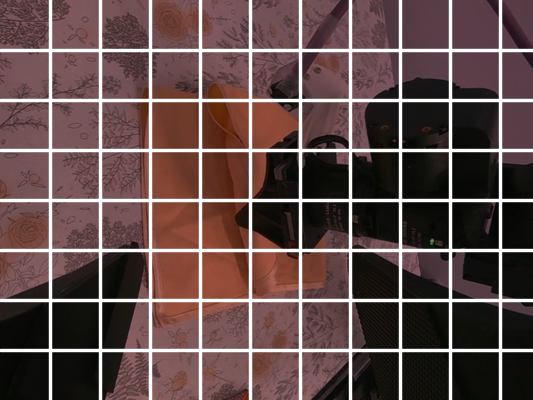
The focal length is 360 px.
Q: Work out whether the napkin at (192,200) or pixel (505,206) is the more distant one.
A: napkin at (192,200)
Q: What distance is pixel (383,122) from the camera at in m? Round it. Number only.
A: 0.21
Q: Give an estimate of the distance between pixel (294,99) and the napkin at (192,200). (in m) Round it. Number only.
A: 0.17
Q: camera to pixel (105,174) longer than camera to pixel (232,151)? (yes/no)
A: No.
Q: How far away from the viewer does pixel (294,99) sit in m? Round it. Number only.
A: 0.26
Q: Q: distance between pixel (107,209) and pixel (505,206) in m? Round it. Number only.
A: 0.31
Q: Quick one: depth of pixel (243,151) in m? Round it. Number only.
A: 0.41
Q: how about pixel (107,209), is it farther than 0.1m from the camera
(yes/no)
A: Yes.
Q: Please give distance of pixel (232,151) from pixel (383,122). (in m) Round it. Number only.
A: 0.23
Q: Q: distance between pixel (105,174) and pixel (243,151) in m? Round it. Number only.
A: 0.16
